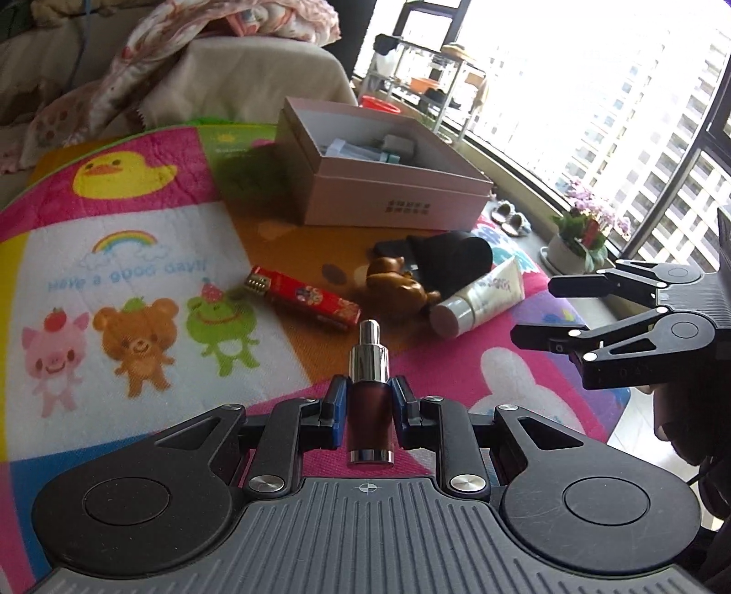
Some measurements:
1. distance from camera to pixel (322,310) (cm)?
22.2 centimetres.
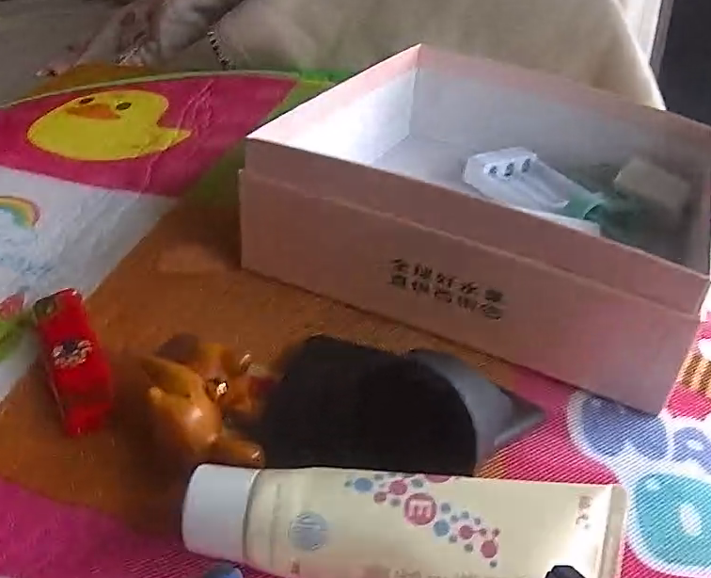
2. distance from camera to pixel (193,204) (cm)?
38.4 centimetres.
